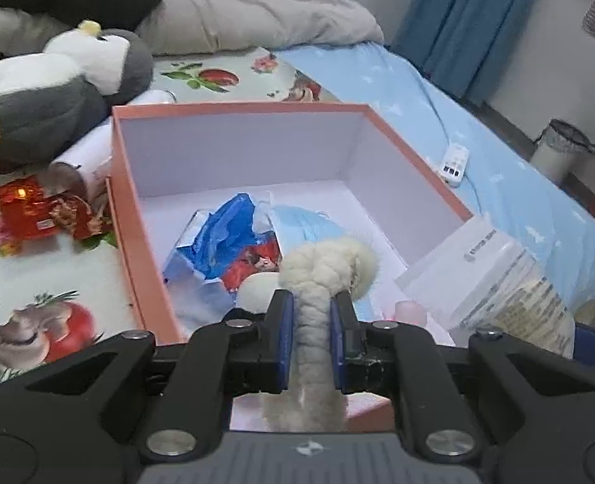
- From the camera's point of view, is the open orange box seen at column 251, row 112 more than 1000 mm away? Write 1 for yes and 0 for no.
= 0
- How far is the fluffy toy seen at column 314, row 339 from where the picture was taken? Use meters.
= 0.135
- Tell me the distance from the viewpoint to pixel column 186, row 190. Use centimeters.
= 53.4
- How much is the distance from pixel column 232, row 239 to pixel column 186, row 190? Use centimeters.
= 10.9
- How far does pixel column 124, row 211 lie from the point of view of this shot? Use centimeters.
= 39.6
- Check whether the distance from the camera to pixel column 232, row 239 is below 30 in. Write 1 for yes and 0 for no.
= 1
